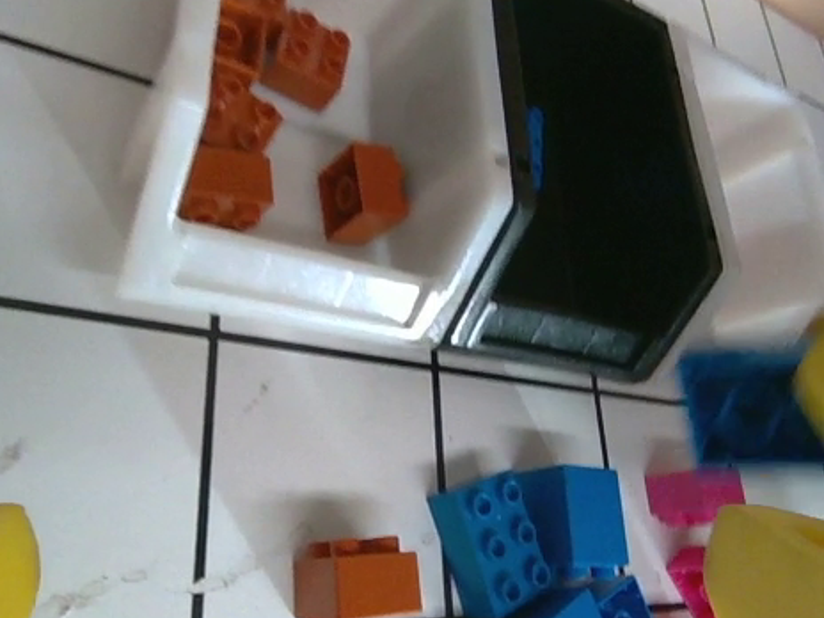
In the gripper's forward direction, the gap from the tips to the orange-brown brick at 304,70 measures 23.6 cm.
To face the orange-brown lego at 348,579 head-on, the hand should translate 0.5 cm to the left and 10.8 cm down.
To line the gripper up with the orange-brown brick at 304,70, it should move 2.6 cm to the left and 2.1 cm up.
The gap between the jaw tips and the blue lego at 487,531 is about 18.8 cm.
Counting only the direction the gripper points, the orange-brown lego at 348,579 is ahead of the jaw tips by 8.6 cm.
